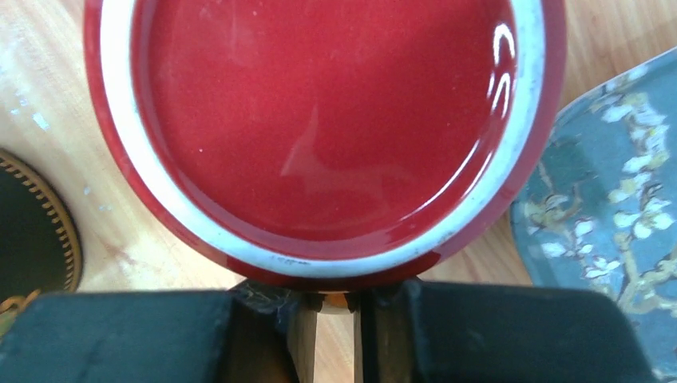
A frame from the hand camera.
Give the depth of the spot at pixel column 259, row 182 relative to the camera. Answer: 8.1 cm
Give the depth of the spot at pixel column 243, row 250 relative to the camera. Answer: 7.9 cm
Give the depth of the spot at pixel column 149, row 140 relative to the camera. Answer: 7.7 cm
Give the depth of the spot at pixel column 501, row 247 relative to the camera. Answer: 15.0 cm
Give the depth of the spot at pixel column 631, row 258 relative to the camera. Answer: 13.9 cm
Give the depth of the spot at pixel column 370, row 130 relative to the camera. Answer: 7.7 cm
